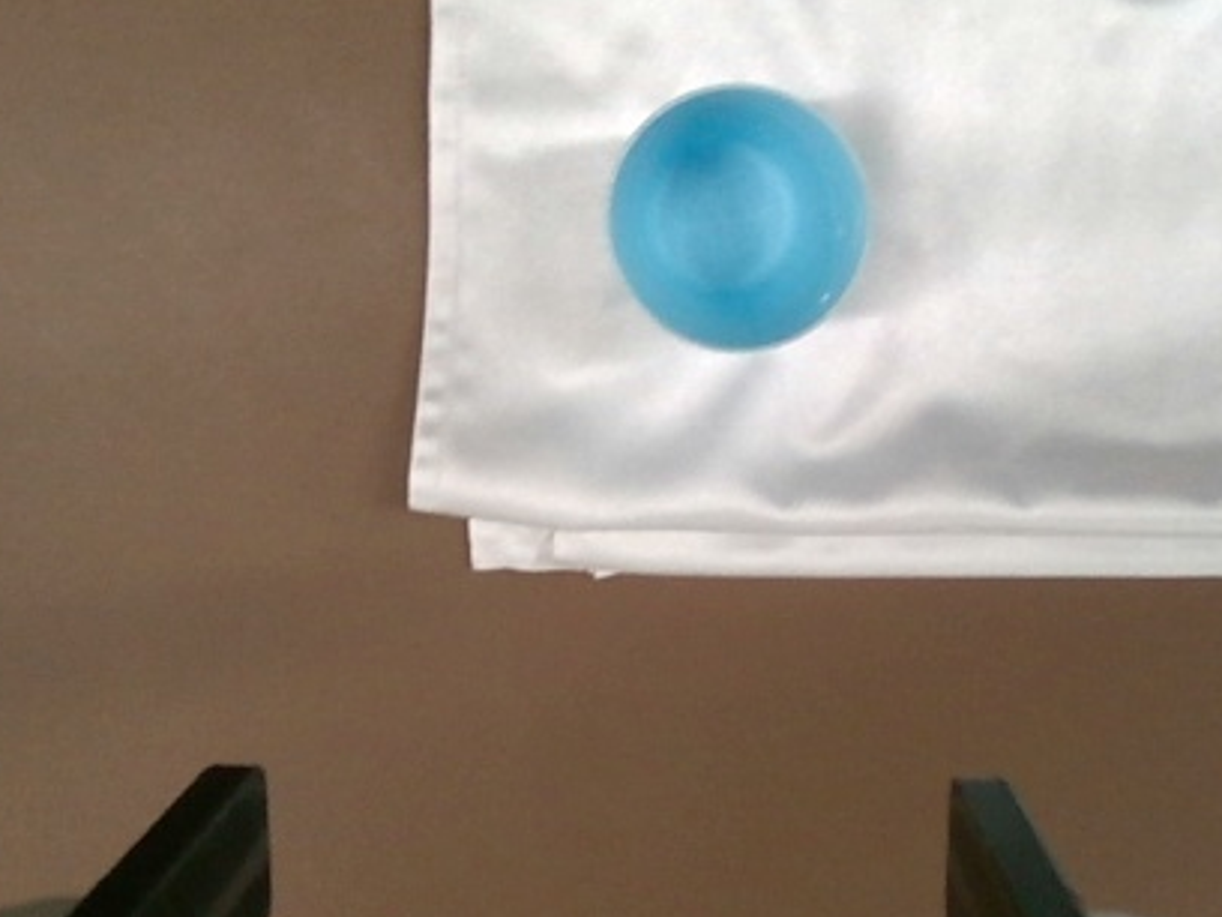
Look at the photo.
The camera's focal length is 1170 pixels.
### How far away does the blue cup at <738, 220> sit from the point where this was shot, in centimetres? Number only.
33.3

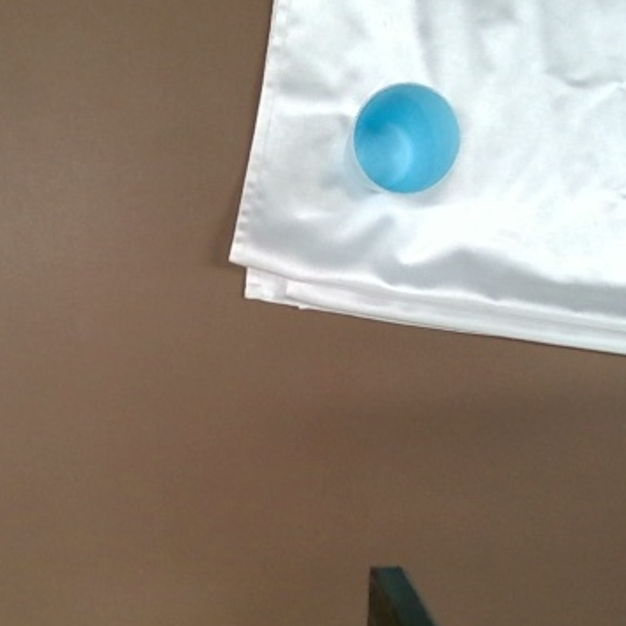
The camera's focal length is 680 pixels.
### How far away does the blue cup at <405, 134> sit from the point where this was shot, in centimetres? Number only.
47.0

